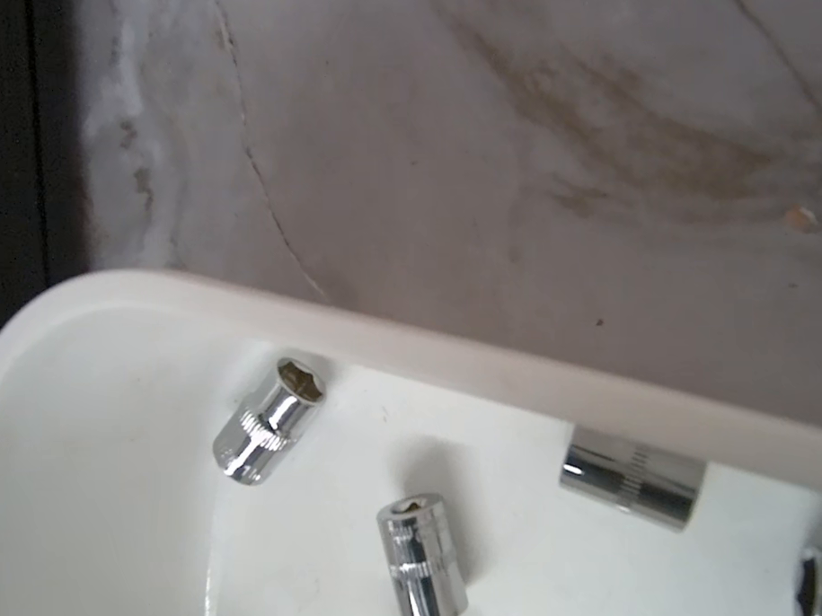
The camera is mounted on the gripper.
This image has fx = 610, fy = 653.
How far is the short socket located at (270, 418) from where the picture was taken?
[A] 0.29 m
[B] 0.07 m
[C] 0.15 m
C
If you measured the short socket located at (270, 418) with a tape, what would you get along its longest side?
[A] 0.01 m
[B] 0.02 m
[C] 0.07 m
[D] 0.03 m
D
